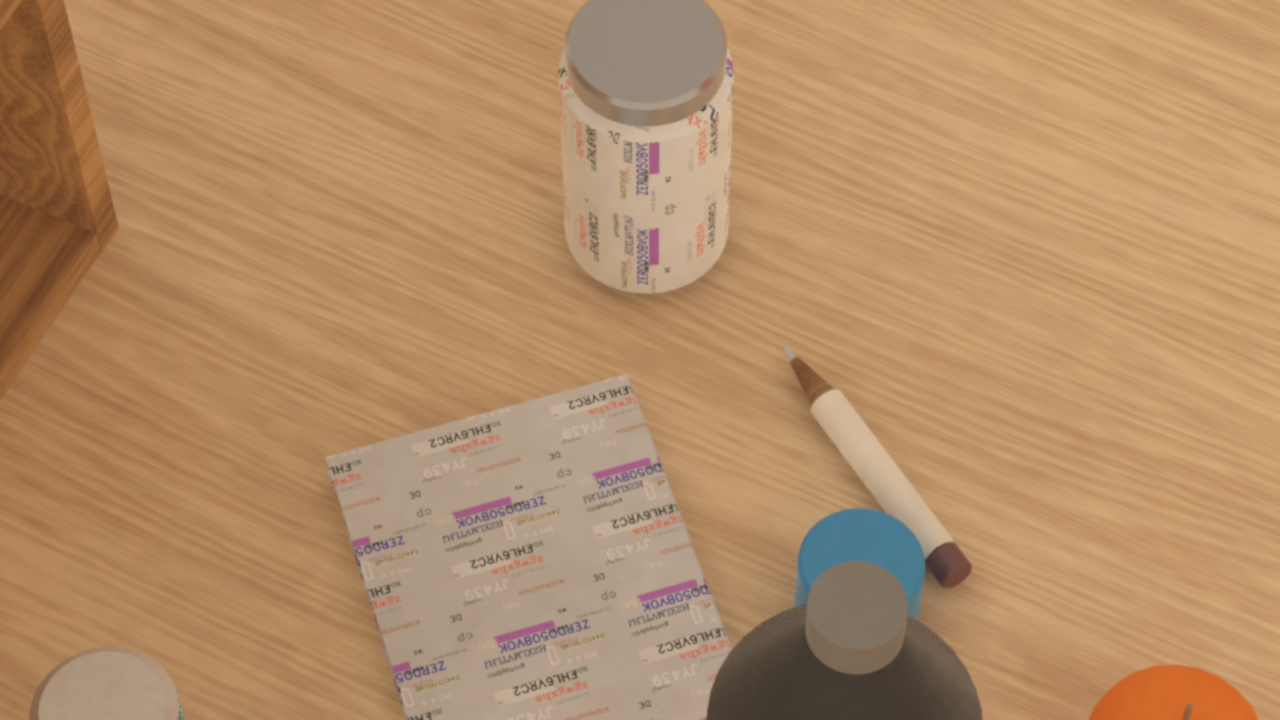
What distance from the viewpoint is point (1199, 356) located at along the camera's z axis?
1.386 metres

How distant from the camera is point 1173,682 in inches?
48.60

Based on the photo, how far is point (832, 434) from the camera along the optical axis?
135.4 cm

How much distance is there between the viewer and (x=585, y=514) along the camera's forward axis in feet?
4.369

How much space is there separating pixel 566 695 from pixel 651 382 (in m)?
0.158

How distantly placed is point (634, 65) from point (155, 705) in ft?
1.081

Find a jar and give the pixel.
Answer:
[646,141]

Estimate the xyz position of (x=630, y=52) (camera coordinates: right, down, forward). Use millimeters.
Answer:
(-4, -123, 1305)

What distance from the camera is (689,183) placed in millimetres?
1337

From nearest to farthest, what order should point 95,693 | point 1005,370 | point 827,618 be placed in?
point 827,618
point 95,693
point 1005,370

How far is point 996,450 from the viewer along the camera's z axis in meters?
1.362

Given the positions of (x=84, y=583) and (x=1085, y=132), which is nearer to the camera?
(x=84, y=583)

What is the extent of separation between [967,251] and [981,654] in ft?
0.644

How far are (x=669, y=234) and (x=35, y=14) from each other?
0.276m

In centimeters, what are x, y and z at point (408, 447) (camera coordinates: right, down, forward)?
(-9.6, 3.6, 134.9)

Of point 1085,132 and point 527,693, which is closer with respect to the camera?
point 527,693

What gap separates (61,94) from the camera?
132.1cm

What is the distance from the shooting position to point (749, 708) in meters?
1.014
